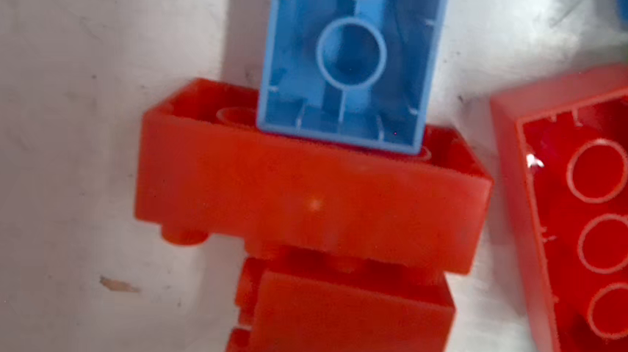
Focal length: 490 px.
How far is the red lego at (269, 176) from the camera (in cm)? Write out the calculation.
Physical span ≈ 6.3 cm
Edges: (140, 151), (484, 219)
Span in pixels = √((484 − 140)² + (219 − 151)²) = 351 px
Distance from the camera = focal length × physical span ÷ span in pixels = 490 × 6.3 ÷ 351 = 8.8 cm
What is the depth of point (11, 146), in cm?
11.5
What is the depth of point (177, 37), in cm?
11.2
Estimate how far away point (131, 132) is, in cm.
11.6
